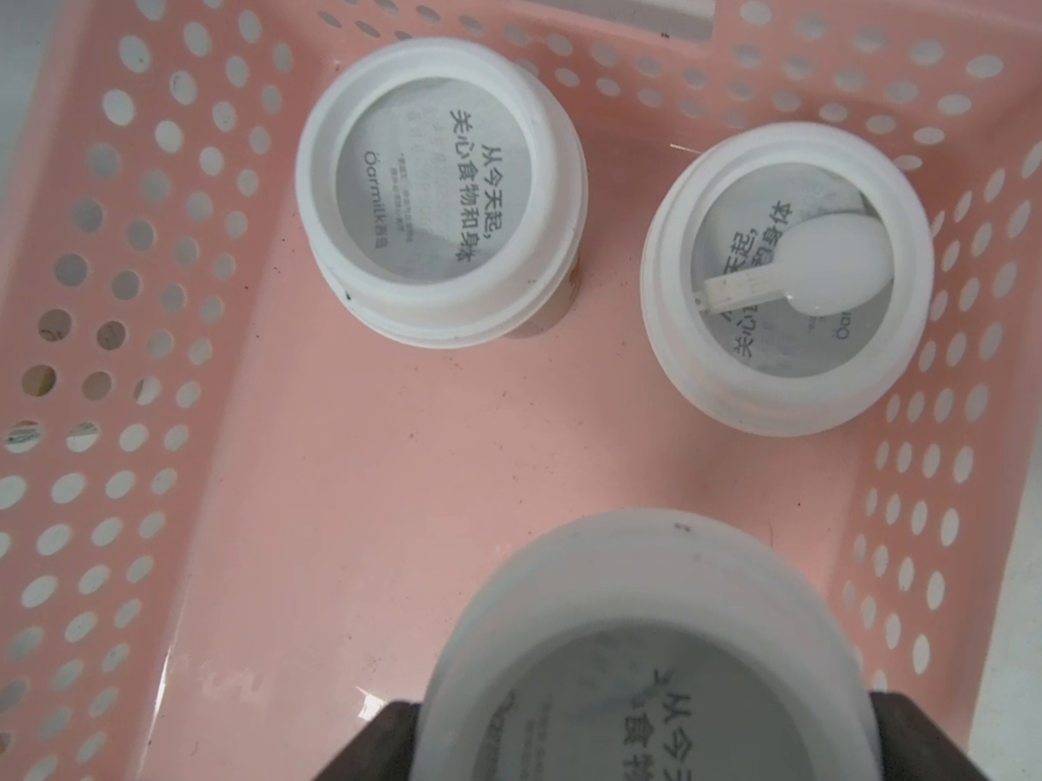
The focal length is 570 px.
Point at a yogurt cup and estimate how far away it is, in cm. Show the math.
Location: (439, 172)
Endpoints: (296, 193), (586, 193)
Size in pixels = 586 − 296 = 290 px
True size ≈ 7.3 cm
Depth = focal length × true size ÷ size in pixels = 570 × 7.3 ÷ 290 = 14.3 cm
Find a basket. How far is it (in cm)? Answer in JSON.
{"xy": [228, 492], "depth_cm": 21.9}
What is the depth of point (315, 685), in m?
0.212
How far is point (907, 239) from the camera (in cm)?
13.6
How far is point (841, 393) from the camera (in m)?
0.135
